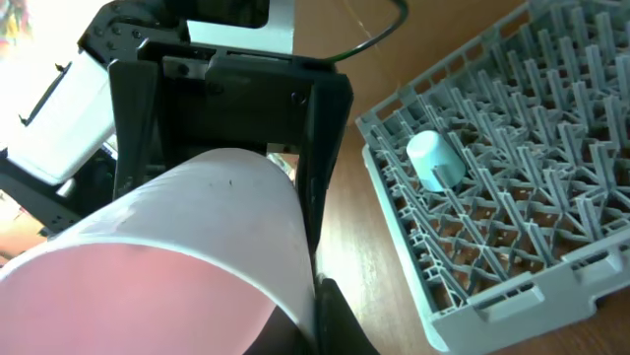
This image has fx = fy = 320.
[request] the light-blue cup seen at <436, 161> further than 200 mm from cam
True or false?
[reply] True
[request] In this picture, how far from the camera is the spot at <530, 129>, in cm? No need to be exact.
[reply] 52 cm, roughly.
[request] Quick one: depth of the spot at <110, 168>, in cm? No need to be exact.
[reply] 39 cm or so.
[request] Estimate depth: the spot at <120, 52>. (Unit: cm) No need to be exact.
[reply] Close to 22 cm.
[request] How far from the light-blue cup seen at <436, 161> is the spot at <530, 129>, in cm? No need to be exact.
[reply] Around 17 cm.
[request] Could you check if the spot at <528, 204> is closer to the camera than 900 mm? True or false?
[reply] True
